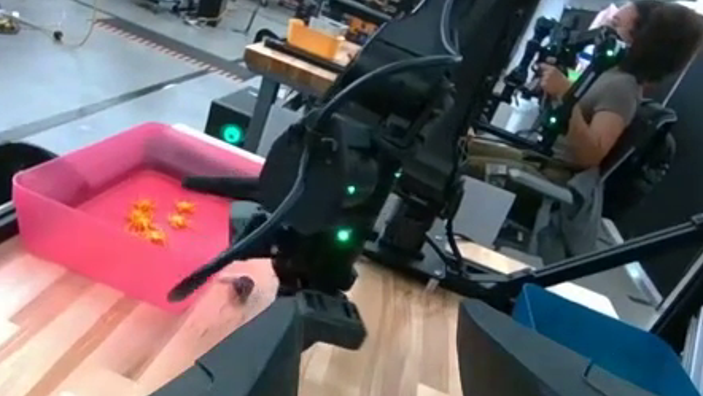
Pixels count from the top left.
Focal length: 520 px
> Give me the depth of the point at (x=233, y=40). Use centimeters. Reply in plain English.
In camera coordinates, the point at (x=233, y=40) has a depth of 569.6 cm.
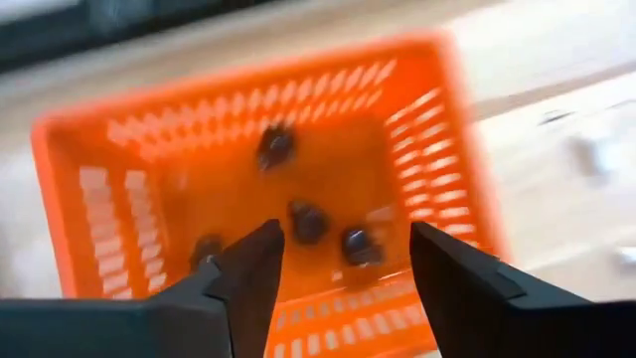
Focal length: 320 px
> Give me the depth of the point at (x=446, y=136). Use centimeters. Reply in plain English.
In camera coordinates, the point at (x=446, y=136) has a depth of 12.5 cm.
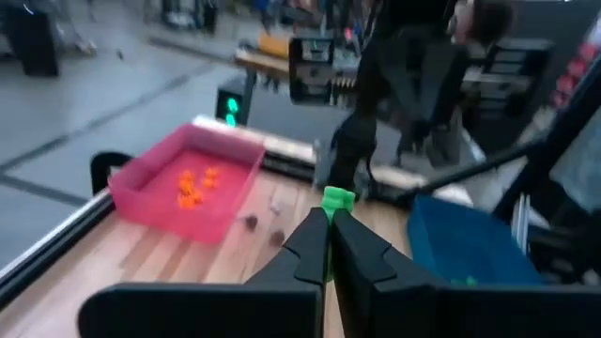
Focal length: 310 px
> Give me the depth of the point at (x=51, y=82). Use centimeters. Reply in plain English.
In camera coordinates, the point at (x=51, y=82) has a depth of 276.4 cm.
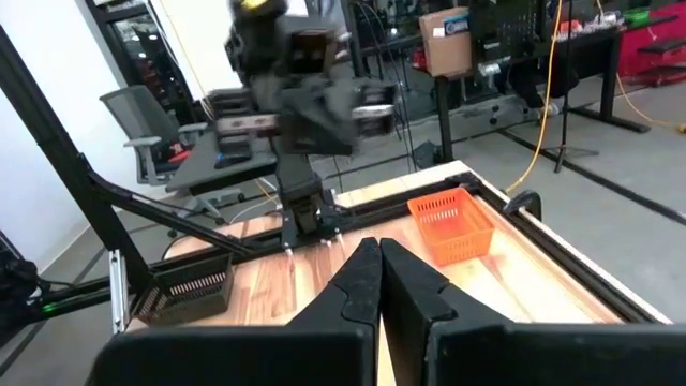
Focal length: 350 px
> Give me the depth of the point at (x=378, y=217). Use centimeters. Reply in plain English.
In camera coordinates, the point at (x=378, y=217) has a depth of 73.9 cm.
